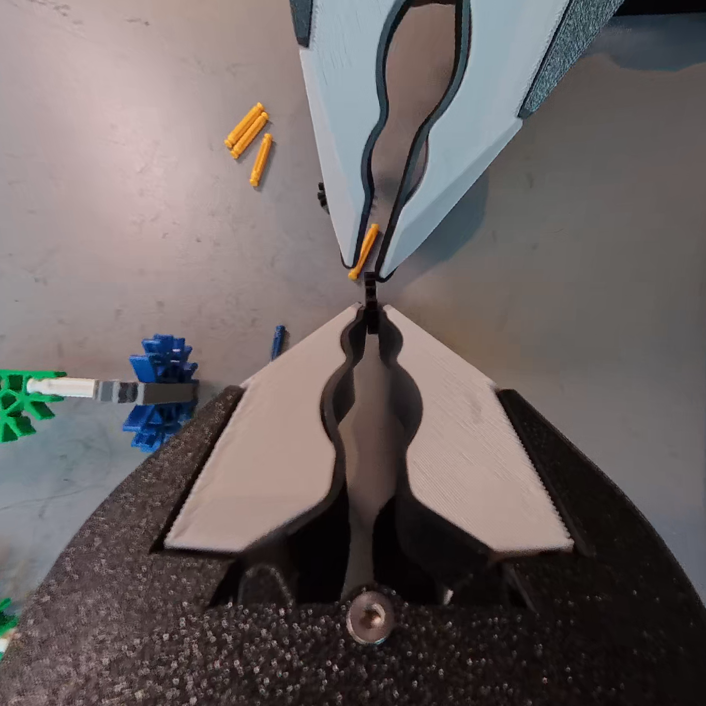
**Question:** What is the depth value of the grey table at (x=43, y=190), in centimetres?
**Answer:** Its depth is about 18.7 cm.

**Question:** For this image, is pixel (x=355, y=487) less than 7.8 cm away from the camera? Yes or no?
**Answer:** no

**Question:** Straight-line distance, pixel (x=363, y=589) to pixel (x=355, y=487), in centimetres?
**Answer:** 3.2 cm

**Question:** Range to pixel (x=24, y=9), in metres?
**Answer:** 0.215 m from the camera.

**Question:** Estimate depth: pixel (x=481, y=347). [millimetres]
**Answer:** It's roughly 161 mm from the lens.

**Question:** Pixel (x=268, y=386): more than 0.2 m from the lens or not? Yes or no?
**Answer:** no

